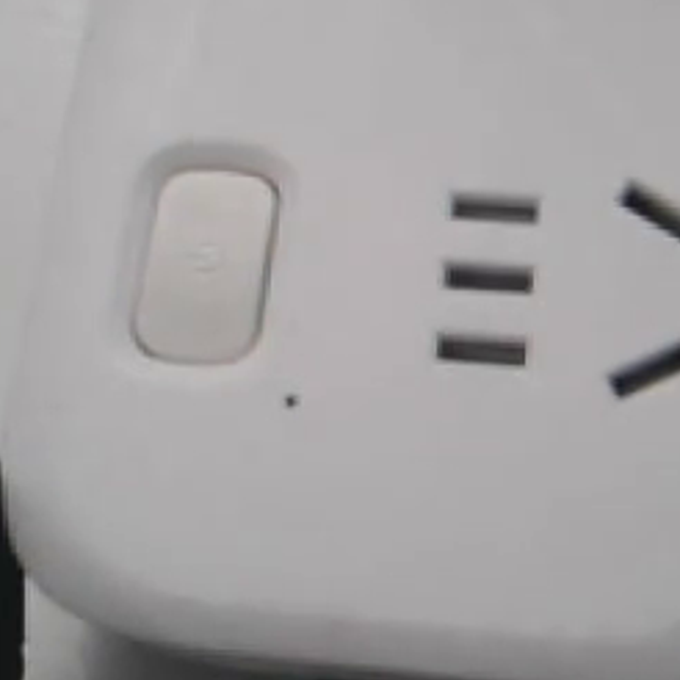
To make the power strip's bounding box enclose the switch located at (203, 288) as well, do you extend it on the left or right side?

left

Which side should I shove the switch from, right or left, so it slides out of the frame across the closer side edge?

right

